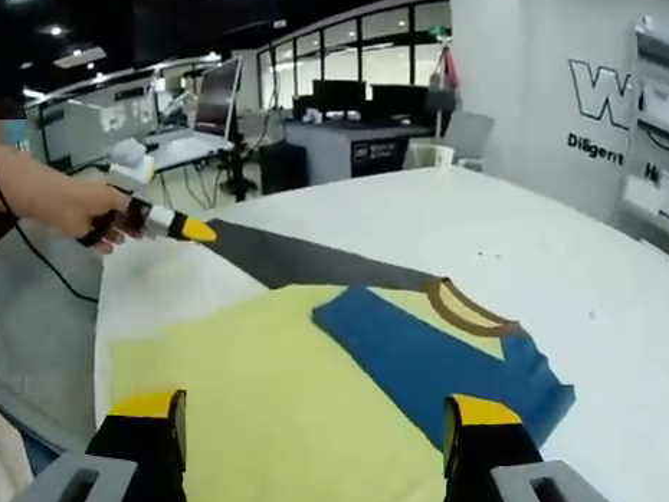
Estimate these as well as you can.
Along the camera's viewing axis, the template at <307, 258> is 0.48 metres out.
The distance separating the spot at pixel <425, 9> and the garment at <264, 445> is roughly 4.28 metres.
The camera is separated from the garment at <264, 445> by 0.21 metres.
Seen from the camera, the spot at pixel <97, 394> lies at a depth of 0.22 metres.
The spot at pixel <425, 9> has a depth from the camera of 2.79 metres.
